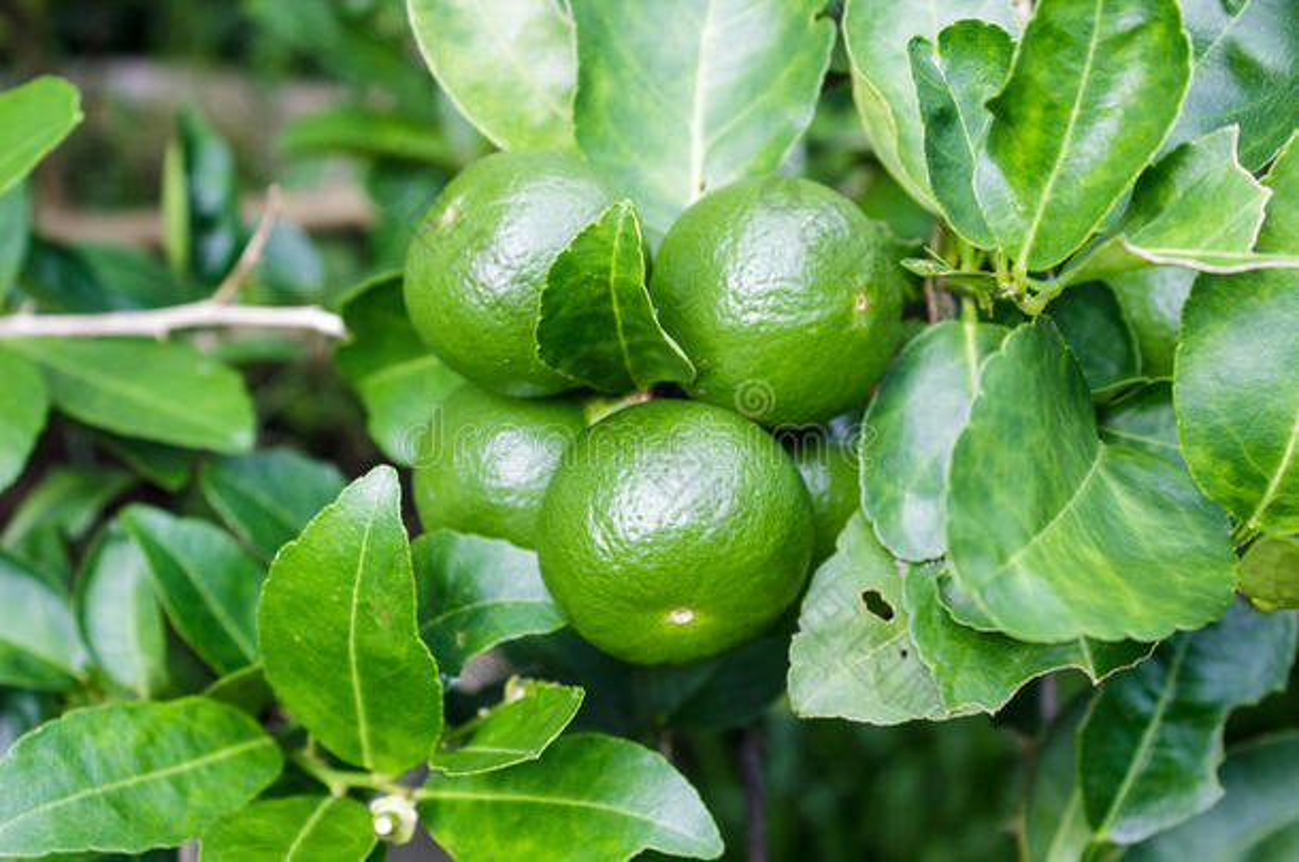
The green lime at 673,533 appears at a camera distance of 26.3 centimetres.
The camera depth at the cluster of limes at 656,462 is 26.6 centimetres.
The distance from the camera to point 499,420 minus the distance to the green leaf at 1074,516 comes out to 4.1 centimetres.
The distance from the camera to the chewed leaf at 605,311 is 26.7 centimetres.
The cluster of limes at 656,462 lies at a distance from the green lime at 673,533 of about 1.2 centimetres.
